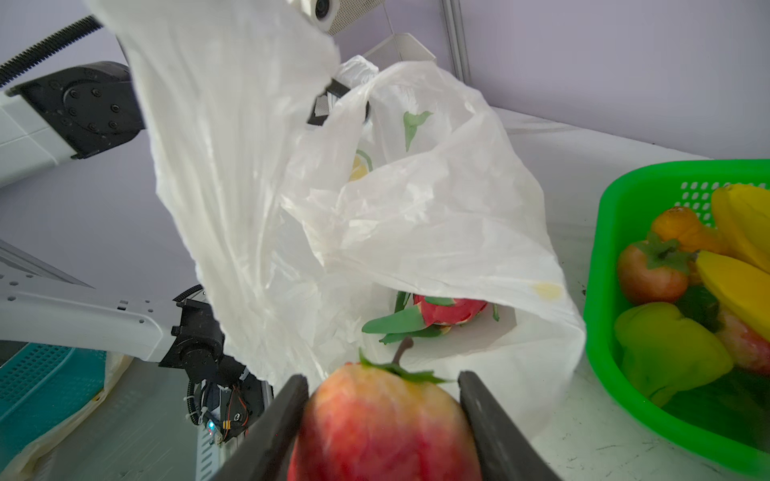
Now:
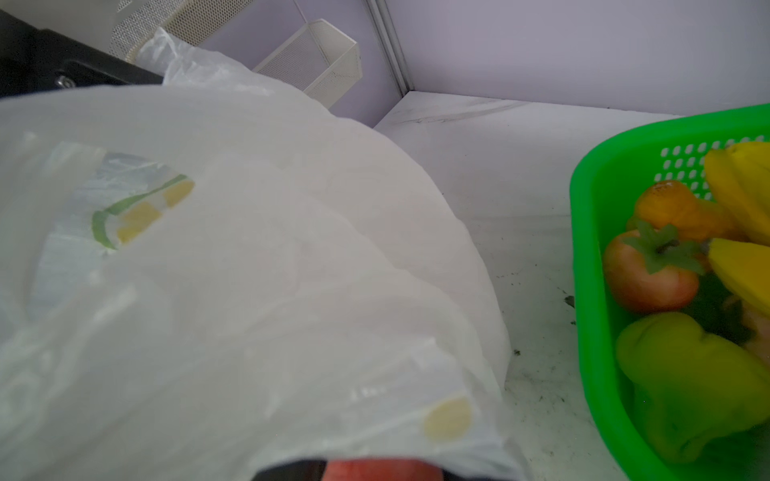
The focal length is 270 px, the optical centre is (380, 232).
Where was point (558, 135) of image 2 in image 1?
[601, 160]
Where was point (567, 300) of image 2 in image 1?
[583, 291]
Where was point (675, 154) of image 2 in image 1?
[693, 188]
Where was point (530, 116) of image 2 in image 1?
[579, 140]
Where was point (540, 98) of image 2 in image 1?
[591, 125]
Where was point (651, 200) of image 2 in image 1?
[663, 219]
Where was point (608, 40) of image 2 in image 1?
[661, 85]
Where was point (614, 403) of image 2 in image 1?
[603, 344]
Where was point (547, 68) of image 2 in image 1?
[601, 100]
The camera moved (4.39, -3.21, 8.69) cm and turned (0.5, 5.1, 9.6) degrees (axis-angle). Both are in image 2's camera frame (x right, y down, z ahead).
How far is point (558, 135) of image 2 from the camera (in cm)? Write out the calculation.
Match in image 1: (601, 160)
Lens distortion: small
Without the rotation = (601, 160) rotated by (-0.5, -5.1, -9.6) degrees = (550, 135)
Parallax in x = 550 − 558 = -8 px, too small to triangulate
Estimated depth ≈ 39.4 cm
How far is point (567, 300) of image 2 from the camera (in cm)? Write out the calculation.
Match in image 1: (583, 291)
Lens distortion: small
Without the rotation = (583, 291) rotated by (-0.5, -5.1, -9.6) degrees = (555, 259)
Parallax in y = 259 − 300 = -41 px
Pixels from centre = 259 − 232 = 27 px
Depth = (focal length × move down − pixels from centre × move ahead) ÷ parallax = (270 × (-3.21) − 27 × 8.69) ÷ (-41) = (-866.7 − 234.63) ÷ (-41) = -1101.33 ÷ (-41) = 26.9 cm
